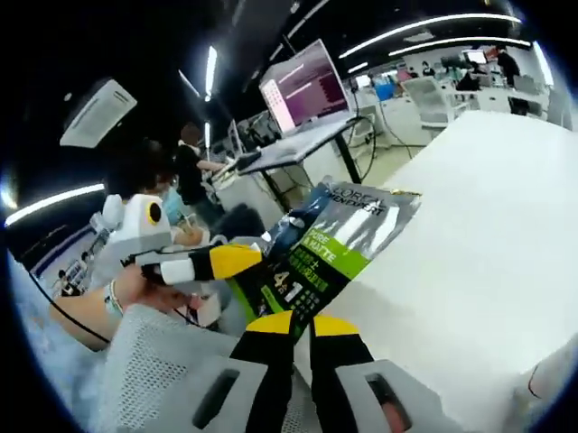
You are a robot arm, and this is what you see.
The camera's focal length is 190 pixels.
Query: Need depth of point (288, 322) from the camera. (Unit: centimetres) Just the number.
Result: 9.1
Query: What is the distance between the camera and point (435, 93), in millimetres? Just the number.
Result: 1077
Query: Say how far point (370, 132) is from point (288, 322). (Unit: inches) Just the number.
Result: 116.1
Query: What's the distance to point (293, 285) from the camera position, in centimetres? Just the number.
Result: 14.1
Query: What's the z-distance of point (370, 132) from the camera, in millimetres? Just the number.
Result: 2450
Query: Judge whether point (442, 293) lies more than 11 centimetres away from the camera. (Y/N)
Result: Y
